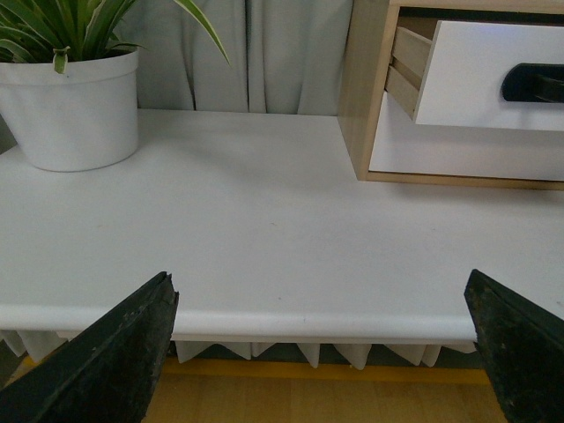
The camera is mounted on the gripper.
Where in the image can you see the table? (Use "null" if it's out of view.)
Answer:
(264, 228)
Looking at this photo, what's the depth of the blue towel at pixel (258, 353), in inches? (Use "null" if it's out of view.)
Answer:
null
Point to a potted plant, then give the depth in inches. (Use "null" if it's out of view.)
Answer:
(75, 111), 15.6 in
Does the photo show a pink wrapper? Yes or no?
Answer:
no
